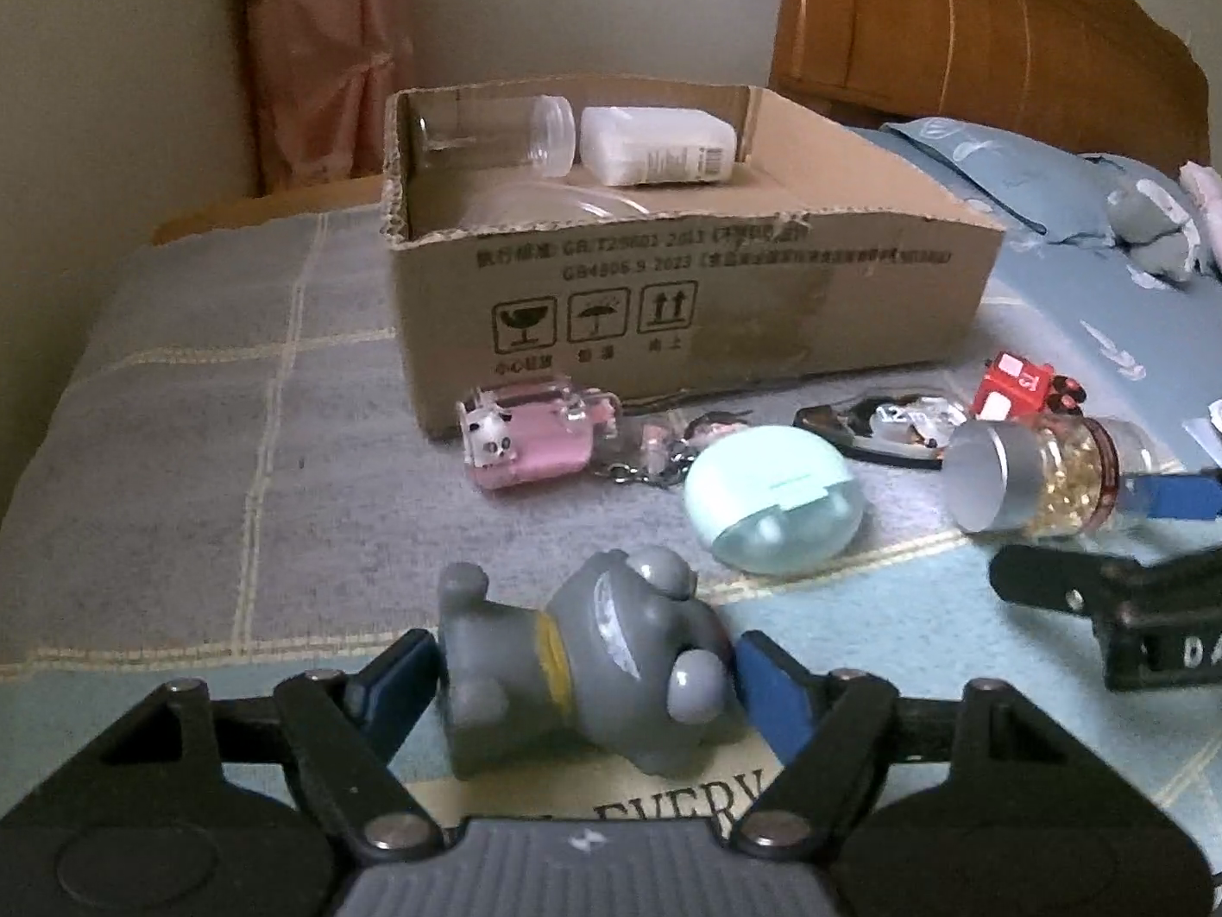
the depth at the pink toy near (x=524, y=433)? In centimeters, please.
19.9

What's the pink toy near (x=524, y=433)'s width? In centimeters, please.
3.1

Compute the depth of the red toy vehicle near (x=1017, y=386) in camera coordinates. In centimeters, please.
22.7

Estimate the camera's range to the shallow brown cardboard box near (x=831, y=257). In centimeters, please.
20.8

